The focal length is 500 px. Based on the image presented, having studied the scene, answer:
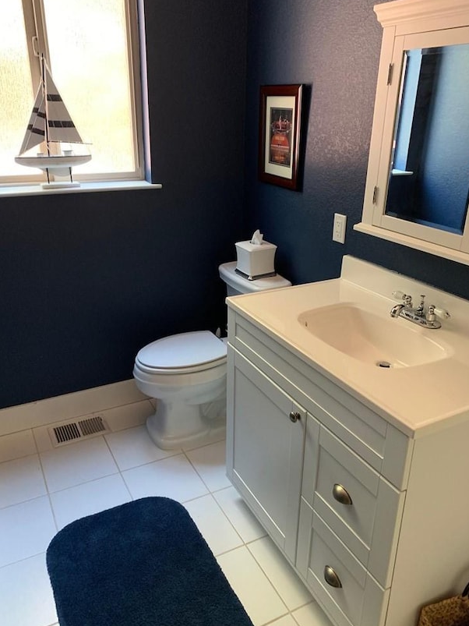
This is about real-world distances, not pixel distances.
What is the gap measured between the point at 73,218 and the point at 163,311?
67 centimetres

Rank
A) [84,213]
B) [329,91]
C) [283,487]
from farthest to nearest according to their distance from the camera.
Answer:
[84,213] > [329,91] > [283,487]

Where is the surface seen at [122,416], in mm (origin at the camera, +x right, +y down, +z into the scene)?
(-582, 539, 2606)

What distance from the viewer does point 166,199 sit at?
247 cm

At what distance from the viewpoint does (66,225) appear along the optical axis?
2.29 m

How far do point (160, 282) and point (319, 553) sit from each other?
5.07ft

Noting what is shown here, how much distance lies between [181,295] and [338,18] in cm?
147

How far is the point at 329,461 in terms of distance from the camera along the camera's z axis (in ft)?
4.52

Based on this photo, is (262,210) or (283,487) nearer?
(283,487)

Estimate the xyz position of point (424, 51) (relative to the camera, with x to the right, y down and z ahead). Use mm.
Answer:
(560, -773, 1475)

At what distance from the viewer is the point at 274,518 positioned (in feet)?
5.65

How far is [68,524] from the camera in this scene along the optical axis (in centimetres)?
194

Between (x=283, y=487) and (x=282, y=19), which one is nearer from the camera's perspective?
(x=283, y=487)

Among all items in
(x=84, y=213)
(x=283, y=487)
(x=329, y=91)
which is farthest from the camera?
(x=84, y=213)

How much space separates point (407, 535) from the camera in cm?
120

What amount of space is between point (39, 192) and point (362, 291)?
4.69 ft

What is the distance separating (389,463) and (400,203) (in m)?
0.89

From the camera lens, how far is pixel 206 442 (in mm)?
2400

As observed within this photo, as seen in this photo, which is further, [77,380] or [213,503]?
[77,380]

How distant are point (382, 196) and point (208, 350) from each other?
3.42 ft

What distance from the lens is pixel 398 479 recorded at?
3.71 feet

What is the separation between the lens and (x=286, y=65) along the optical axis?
2.14 m

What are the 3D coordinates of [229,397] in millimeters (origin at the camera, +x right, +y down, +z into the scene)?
(-19, 324, 1908)
